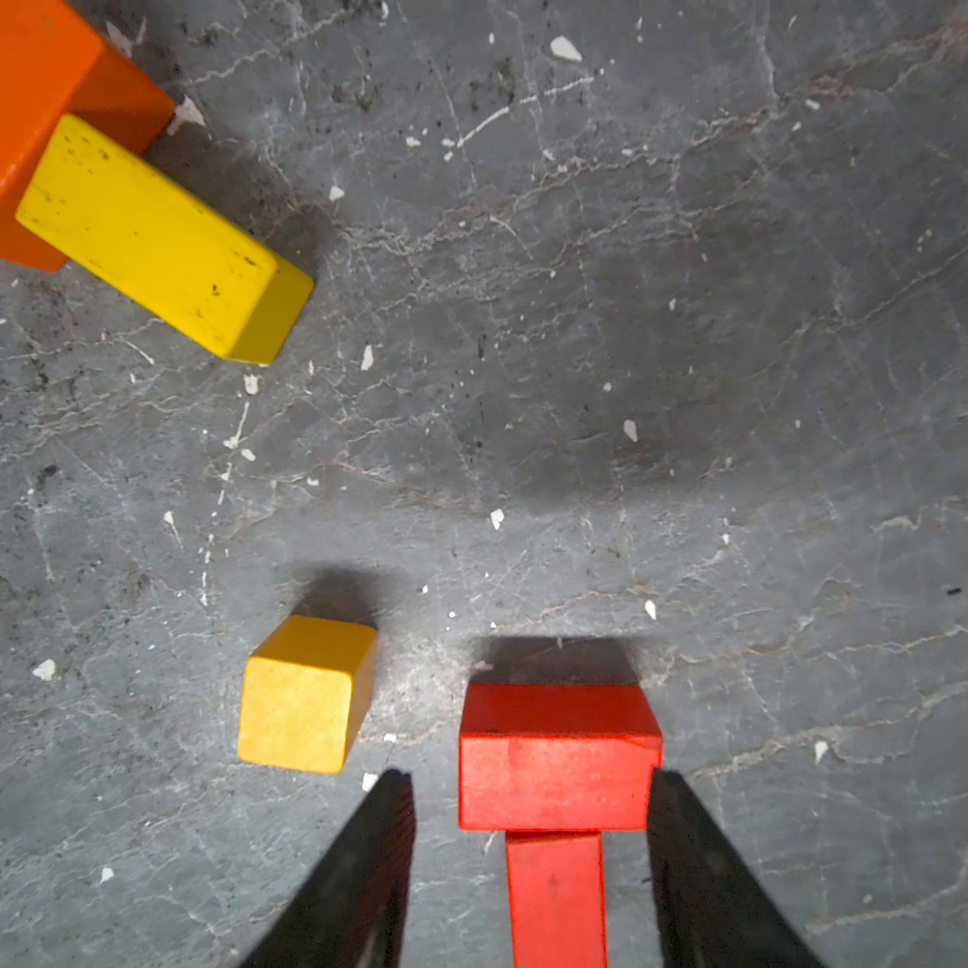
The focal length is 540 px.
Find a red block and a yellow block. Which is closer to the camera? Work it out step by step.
Red block: at (558, 748), depth ~ 15.8 cm
Yellow block: at (101, 206), depth ~ 13.2 cm
Compare the depths: 13.2 < 15.8
Closer to the camera: yellow block
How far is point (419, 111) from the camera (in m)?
0.158
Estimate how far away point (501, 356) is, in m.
0.169
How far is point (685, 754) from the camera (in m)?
0.192
